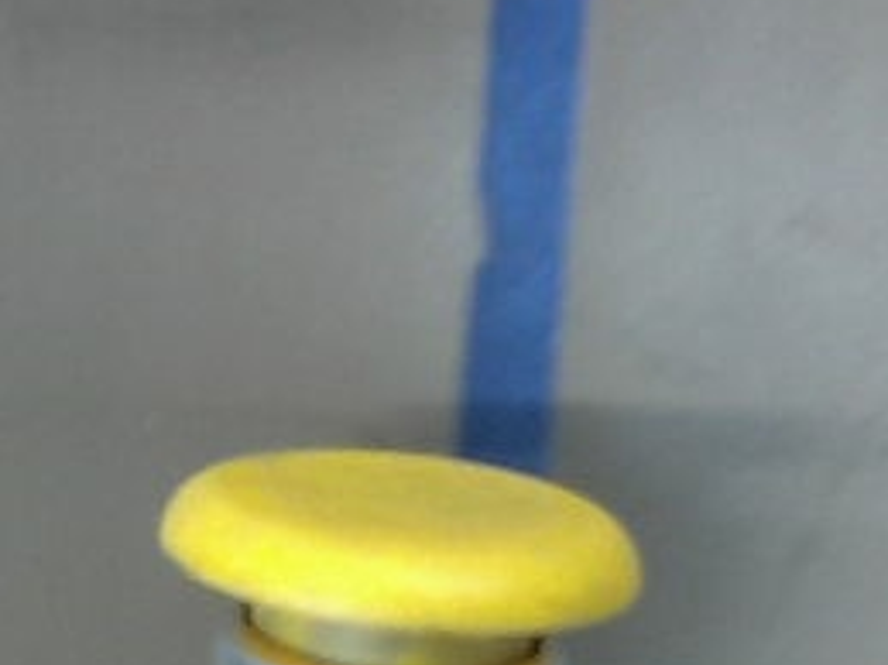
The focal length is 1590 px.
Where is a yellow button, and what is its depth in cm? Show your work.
Pixel: (330, 539)
Endpoints: (169, 552), (629, 538)
Apparent size = sqrt((629 - 169)^2 + (552 - 538)^2) = 460 px
True size ≈ 4.3 cm
Depth = focal length * true size / apparent size = 1590 * 4.3 / 460 = 14.9 cm
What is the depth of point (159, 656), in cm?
19.8
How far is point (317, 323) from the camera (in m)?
0.193
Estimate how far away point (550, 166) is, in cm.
19.3
